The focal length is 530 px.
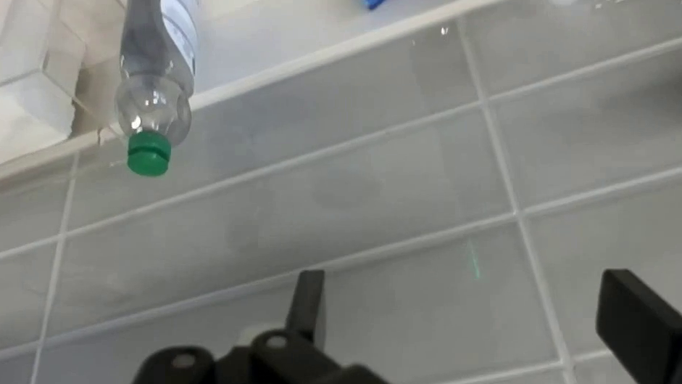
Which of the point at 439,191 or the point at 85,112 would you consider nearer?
the point at 439,191

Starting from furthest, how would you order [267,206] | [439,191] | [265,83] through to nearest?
[265,83]
[267,206]
[439,191]

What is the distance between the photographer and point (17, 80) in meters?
0.47

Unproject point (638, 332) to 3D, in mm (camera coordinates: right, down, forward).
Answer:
(78, 37, 134)

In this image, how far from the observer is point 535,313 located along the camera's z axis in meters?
0.33

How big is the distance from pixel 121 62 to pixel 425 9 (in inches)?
10.21

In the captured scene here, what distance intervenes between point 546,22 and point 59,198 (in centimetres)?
47.9

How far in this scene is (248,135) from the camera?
1.621ft

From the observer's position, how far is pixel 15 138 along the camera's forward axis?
0.53 meters

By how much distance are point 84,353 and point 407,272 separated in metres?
0.27

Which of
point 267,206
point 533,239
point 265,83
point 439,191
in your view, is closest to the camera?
point 533,239

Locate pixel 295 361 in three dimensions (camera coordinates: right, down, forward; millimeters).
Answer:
(-9, 35, 108)

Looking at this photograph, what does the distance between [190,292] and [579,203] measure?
300 mm

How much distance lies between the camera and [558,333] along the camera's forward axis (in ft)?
1.04

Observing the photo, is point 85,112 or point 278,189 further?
point 85,112

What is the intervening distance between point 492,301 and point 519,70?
0.19 meters

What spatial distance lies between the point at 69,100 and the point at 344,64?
269 millimetres

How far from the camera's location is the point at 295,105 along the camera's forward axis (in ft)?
1.62

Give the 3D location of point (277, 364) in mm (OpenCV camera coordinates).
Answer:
(-13, 35, 107)

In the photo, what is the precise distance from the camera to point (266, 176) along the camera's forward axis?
1.512ft

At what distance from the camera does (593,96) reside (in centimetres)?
39.0

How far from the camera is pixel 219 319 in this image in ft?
1.34
